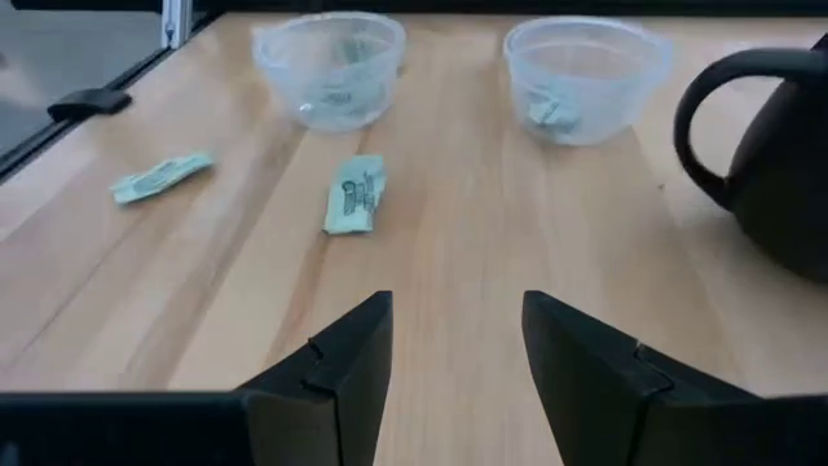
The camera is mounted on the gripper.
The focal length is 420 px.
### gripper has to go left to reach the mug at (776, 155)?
No

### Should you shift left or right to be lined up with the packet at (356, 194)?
Left

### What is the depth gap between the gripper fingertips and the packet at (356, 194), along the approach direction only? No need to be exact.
Approx. 14 cm

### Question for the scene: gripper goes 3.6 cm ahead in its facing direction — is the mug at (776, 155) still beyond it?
Yes

